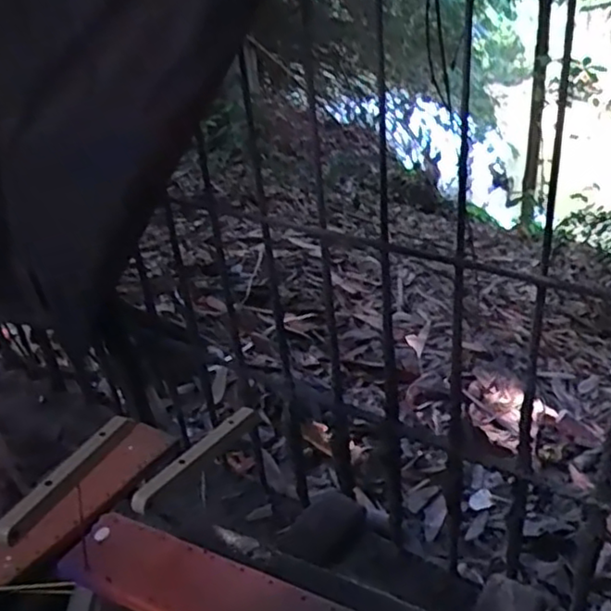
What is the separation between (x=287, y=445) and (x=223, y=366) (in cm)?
56.6

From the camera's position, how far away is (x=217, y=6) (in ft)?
2.363

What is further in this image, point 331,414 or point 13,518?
point 331,414

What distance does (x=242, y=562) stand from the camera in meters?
0.749

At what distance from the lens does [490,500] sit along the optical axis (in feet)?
6.765

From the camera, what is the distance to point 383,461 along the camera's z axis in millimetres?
2167

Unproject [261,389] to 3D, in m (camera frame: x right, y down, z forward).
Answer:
(-0.175, 0.335, 2.646)

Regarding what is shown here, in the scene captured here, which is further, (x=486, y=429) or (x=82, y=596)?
(x=486, y=429)

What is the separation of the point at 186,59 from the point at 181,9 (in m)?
0.110

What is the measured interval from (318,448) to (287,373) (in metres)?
0.485

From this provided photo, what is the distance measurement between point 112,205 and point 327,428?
4.524 ft

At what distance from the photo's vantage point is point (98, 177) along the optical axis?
1.122m

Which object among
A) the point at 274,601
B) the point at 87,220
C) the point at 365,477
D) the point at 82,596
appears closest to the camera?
the point at 274,601

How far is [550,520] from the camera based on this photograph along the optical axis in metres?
1.989

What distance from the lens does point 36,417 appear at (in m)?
1.819

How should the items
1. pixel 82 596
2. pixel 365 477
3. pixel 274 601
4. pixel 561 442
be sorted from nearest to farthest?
1. pixel 274 601
2. pixel 82 596
3. pixel 365 477
4. pixel 561 442

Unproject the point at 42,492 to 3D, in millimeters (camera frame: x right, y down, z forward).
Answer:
(-245, 174, 617)

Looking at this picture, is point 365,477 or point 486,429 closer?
point 365,477

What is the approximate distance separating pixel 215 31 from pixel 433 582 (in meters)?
1.031

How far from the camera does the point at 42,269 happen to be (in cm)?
128.7

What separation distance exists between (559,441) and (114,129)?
81.15 inches

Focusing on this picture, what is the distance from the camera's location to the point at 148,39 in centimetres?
83.1

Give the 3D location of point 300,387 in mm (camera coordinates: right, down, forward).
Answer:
(-20, 322, 2606)
